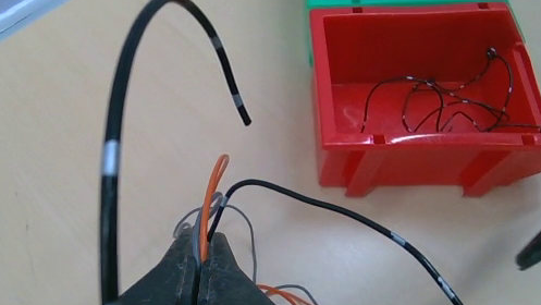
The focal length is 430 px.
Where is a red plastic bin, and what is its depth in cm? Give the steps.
Pixel: (366, 46)
Opposite edges: (434, 6), (441, 184)
Size in pixels = sqrt((441 - 434)^2 + (184 - 6)^2) = 178 px
True size ≈ 12.8 cm
Distance = focal length * true size / size in pixels = 430 * 12.8 / 178 = 30.9 cm
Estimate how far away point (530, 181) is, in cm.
32.6
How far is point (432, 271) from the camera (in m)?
0.303
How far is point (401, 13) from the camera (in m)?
0.304
